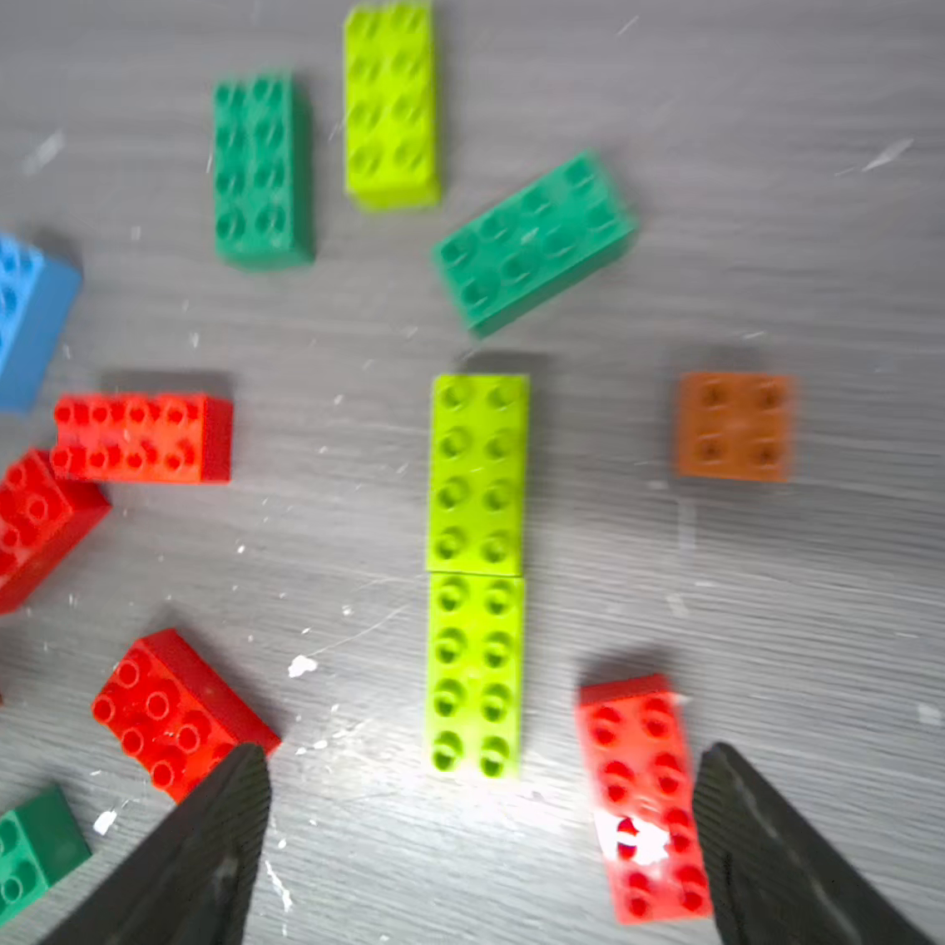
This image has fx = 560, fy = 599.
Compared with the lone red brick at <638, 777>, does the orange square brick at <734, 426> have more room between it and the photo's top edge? No
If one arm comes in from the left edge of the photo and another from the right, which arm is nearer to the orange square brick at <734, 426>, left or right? Right
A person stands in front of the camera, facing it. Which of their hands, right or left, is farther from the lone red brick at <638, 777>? Right
